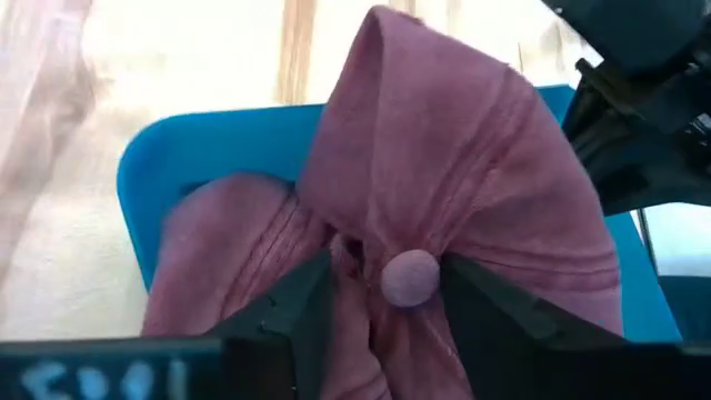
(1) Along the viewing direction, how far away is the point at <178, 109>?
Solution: 0.153 meters
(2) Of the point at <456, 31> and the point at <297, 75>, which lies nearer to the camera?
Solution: The point at <297, 75>
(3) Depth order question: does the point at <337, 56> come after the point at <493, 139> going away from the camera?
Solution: Yep
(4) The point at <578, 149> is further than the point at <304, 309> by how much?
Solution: 0.090 meters
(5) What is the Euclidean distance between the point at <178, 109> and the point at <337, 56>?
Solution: 0.097 meters
